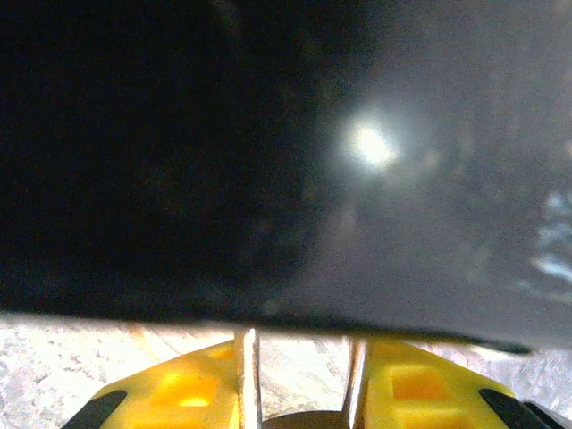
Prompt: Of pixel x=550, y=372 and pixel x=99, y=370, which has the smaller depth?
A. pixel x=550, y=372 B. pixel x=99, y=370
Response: B

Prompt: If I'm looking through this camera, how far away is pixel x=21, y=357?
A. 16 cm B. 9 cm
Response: B

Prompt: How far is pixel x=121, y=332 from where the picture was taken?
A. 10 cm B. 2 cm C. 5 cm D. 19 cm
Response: A

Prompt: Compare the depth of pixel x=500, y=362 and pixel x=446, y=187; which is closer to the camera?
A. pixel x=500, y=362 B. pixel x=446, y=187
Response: B

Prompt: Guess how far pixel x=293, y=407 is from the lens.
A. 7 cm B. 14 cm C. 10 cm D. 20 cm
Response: B

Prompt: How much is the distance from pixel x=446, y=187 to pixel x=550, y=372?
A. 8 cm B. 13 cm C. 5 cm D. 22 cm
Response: D

